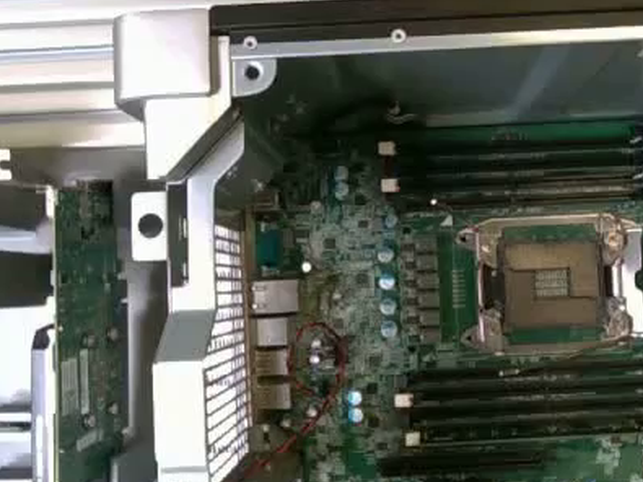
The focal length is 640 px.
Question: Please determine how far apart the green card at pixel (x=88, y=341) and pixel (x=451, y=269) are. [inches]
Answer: About 7.6 inches, straight-line.

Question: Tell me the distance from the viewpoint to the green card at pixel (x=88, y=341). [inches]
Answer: Around 13.2 inches.

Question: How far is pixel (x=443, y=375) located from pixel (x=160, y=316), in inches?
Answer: That's roughly 6.7 inches.

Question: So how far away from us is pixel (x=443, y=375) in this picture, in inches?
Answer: Close to 13.7 inches.

